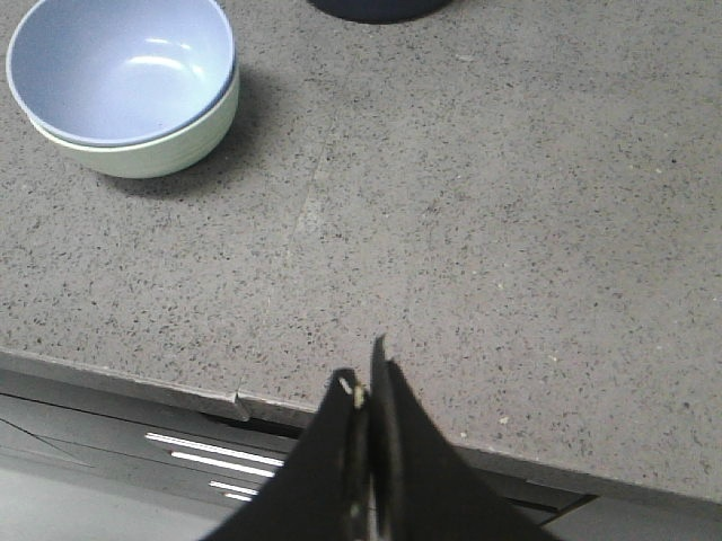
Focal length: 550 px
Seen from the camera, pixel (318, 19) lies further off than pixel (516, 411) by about 18.0cm.
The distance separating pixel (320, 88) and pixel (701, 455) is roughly 32.9cm.
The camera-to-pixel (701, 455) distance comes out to 26.3cm.
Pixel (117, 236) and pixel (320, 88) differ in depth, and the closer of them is pixel (117, 236).
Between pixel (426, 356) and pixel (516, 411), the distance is 5.2cm.
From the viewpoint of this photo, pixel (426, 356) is 29.6cm away.
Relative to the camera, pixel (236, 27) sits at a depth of 46.0cm.
